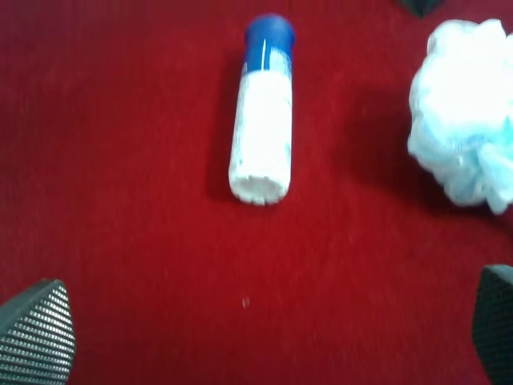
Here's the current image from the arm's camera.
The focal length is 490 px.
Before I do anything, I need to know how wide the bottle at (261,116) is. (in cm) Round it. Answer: Maybe 5 centimetres.
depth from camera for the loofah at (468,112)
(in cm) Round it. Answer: About 35 centimetres.
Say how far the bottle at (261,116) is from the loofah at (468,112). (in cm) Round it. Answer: Roughly 15 centimetres in a straight line.
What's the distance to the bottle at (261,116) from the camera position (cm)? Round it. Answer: Depth: 40 centimetres.
